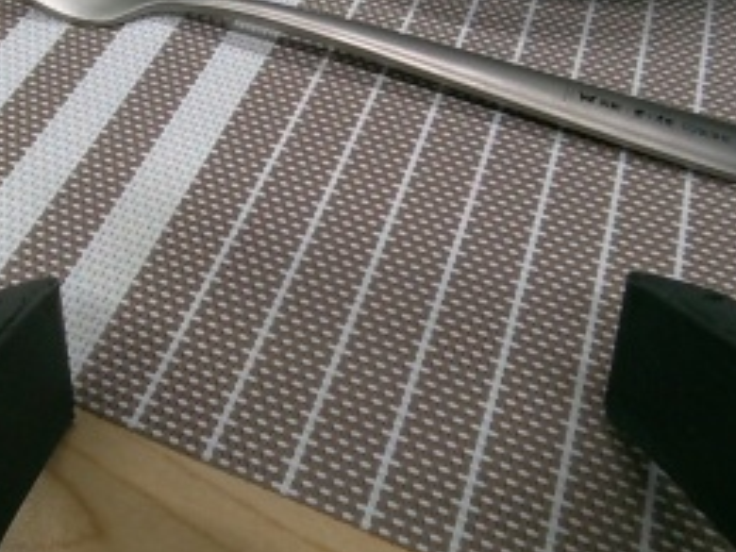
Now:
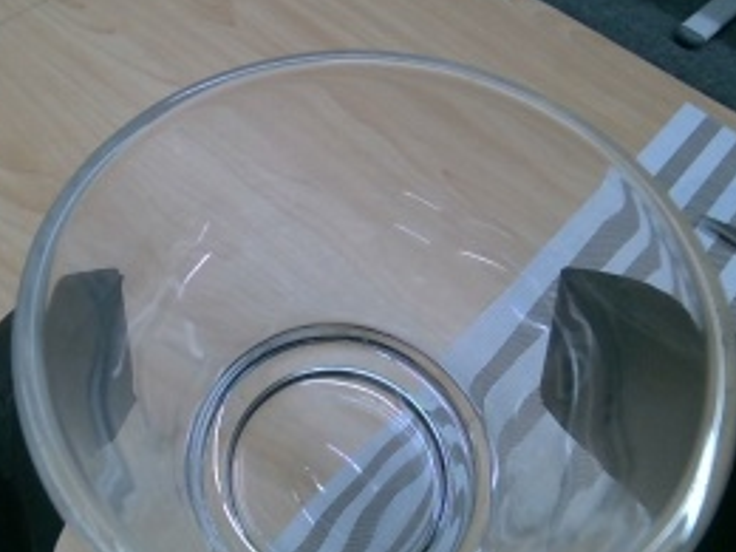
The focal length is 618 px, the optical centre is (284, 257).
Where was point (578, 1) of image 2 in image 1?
out of view
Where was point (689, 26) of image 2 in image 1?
out of view
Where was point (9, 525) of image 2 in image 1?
on the gripper
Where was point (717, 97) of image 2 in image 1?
out of view
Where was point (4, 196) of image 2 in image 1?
out of view
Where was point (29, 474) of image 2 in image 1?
on the gripper
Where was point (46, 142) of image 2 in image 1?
out of view
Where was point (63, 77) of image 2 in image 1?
out of view
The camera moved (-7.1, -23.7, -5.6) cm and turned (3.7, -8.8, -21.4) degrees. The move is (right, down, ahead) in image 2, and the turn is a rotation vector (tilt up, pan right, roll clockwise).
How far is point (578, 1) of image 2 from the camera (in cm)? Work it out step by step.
Match in image 1: out of view, so can't triangulate
Depth by eye ≈ 152.8 cm
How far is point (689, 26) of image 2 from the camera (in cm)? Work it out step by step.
Match in image 1: out of view, so can't triangulate
Depth by eye ≈ 145.0 cm
